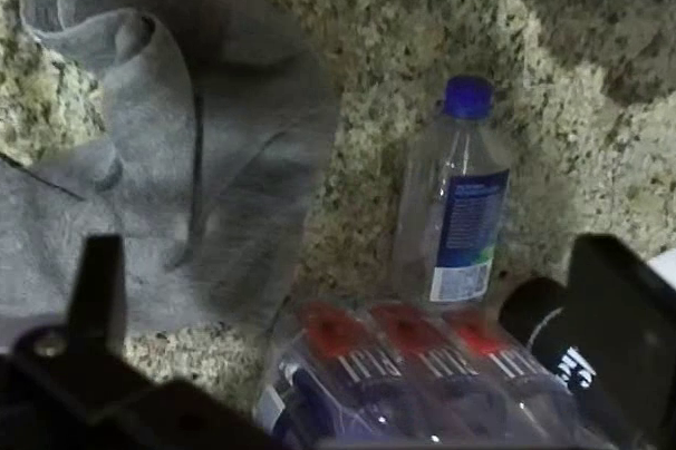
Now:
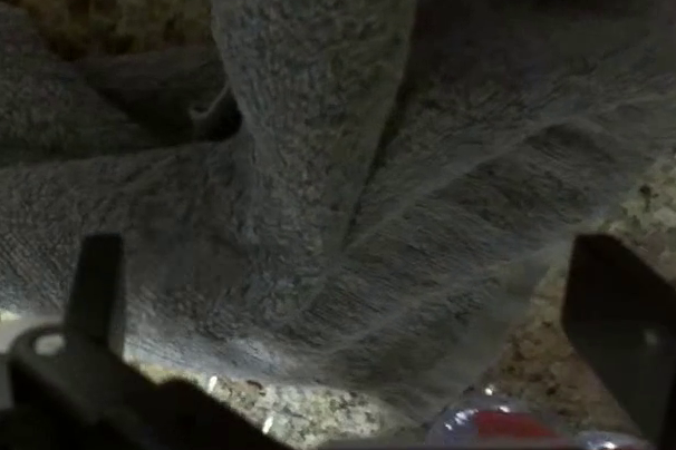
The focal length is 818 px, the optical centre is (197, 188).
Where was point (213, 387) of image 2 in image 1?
[136, 347]
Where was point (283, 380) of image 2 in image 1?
[178, 326]
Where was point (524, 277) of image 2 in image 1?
[294, 220]
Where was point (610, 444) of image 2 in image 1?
[375, 307]
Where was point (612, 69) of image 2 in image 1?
[292, 103]
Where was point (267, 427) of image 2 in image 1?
[177, 365]
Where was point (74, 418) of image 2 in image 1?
on the gripper
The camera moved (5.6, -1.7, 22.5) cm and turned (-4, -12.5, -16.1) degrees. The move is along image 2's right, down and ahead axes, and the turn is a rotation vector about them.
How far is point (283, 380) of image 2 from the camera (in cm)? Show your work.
Same point in image 1: (178, 326)
Lens distortion: small
Without the rotation = (178, 326) rotated by (4, 12.5, 16.1) degrees = (325, 284)
Shift in y = 284 - 380 = -96 px
Pixels from centre = 284 - 188 = 96 px
Depth = (focal length * move down - pixels from centre * move ahead) / shift = (818 * (-1.7) - 96 * 22.5) / (-96) = (-1390.6 - 2160) / (-96) = -3550.6 / (-96) = 37.0 cm
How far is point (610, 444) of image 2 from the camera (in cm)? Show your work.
Same point in image 1: (375, 307)
Lens distortion: small
Without the rotation = (375, 307) rotated by (4, 12.5, 16.1) degrees = (533, 329)
Shift in y = 329 - 444 = -115 px
Pixels from centre = 329 - 188 = 141 px
Depth = (focal length * move down - pixels from centre * move ahead) / shift = (818 * (-1.7) - 141 * 22.5) / (-115) = (-1390.6 - 3172.5) / (-115) = -4563.1 / (-115) = 39.7 cm
